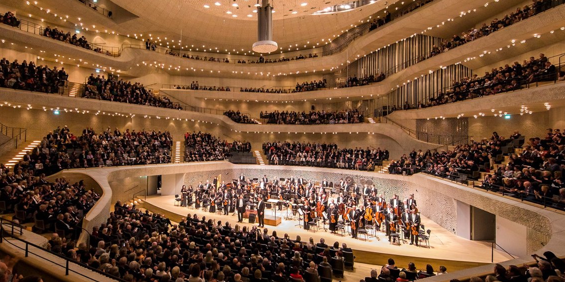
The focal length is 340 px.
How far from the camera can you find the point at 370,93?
90.0 ft

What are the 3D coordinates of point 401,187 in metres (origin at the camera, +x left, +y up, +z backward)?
(-6.65, -2.67, -20.88)

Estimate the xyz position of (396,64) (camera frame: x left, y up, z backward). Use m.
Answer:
(-8.46, 5.91, -27.61)

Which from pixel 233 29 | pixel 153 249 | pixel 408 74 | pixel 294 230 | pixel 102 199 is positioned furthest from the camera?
pixel 233 29

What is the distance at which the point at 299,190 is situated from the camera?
19.9 meters

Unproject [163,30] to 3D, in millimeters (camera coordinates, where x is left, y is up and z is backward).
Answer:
(9927, 9124, -26562)

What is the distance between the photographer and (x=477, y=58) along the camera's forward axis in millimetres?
20218

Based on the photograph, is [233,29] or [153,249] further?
[233,29]

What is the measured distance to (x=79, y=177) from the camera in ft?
47.3

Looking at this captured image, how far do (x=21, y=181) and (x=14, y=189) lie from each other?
3.01 feet

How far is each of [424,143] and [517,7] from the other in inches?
332

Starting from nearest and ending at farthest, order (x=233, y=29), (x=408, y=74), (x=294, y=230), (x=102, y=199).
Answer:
1. (x=102, y=199)
2. (x=294, y=230)
3. (x=408, y=74)
4. (x=233, y=29)

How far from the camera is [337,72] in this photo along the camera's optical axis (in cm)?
3303

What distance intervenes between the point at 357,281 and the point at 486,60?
51.1ft

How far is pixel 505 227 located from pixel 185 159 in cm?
1761

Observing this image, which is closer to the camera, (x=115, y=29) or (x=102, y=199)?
(x=102, y=199)

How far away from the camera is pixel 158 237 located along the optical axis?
927 centimetres

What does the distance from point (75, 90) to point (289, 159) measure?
15.6 metres

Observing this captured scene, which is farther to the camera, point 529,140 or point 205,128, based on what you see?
point 205,128

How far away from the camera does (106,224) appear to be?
33.6ft

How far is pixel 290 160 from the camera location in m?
25.4

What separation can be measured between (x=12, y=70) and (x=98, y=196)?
30.1ft

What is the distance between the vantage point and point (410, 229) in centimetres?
1380
